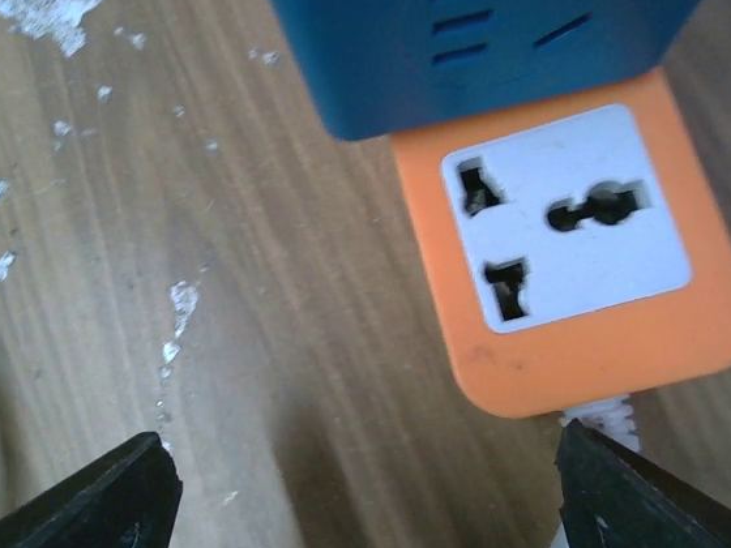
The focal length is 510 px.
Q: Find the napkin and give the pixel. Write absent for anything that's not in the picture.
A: absent
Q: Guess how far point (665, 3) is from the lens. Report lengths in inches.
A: 2.8 inches
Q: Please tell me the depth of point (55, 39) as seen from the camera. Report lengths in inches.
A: 6.0 inches
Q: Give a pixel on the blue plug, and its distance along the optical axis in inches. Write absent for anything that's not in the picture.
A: (481, 42), 2.8 inches
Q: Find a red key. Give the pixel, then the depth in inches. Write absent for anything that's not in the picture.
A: absent
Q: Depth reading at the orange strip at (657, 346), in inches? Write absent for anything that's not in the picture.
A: 3.3 inches
